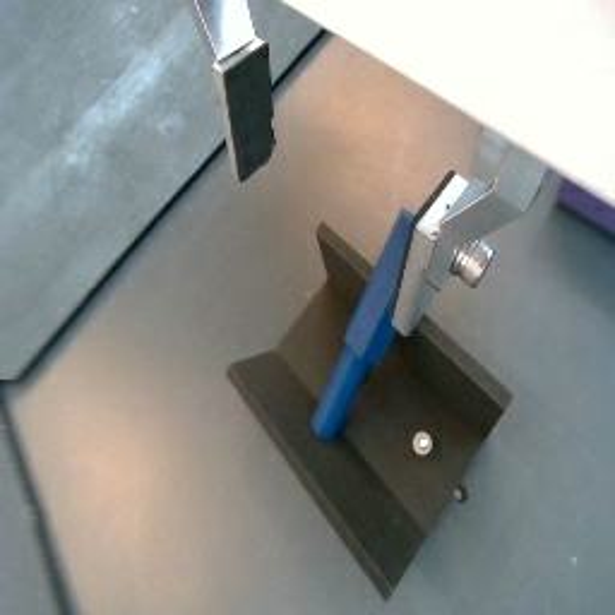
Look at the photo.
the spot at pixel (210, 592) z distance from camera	0.212m
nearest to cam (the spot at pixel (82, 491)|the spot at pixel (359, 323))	the spot at pixel (359, 323)
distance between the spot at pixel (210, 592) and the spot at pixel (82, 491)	0.109m
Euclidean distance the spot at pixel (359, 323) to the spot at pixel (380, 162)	0.141m
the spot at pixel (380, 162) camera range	0.287m
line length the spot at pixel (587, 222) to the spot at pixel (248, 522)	0.250m
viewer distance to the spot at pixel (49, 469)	0.265m
